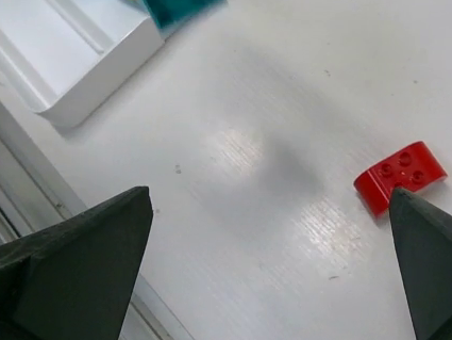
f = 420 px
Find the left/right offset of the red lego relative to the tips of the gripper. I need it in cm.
9.6 cm to the right

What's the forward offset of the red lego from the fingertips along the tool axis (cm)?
approx. 10.0 cm

